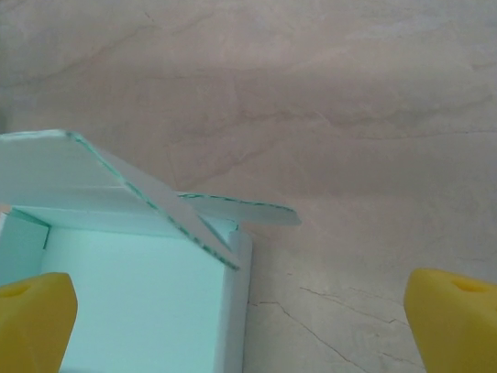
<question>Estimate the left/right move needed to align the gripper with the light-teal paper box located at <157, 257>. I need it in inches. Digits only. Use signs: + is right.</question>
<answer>-2.0</answer>
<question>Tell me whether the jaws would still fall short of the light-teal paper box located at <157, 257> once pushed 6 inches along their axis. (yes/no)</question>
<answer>No</answer>
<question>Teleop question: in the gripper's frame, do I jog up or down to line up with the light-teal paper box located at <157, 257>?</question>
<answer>down</answer>
